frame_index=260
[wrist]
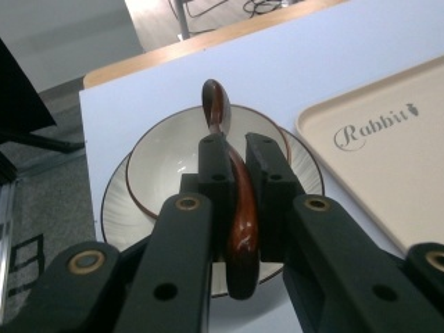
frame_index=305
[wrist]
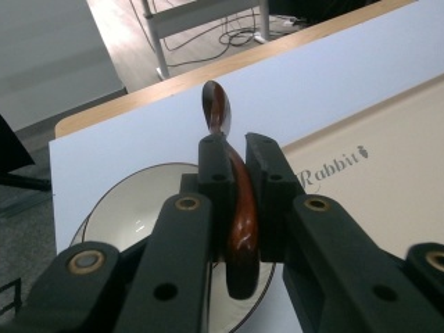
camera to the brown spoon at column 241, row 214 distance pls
86 millimeters
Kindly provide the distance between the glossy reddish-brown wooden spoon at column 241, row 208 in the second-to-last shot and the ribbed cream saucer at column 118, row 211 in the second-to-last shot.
189 millimeters
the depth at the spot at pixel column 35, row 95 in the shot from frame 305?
1606 millimeters
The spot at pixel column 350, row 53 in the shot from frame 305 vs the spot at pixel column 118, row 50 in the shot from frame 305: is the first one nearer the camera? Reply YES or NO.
YES
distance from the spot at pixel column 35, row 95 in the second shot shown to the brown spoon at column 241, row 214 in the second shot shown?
1875 millimeters
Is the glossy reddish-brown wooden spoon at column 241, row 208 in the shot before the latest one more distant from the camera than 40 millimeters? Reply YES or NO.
YES
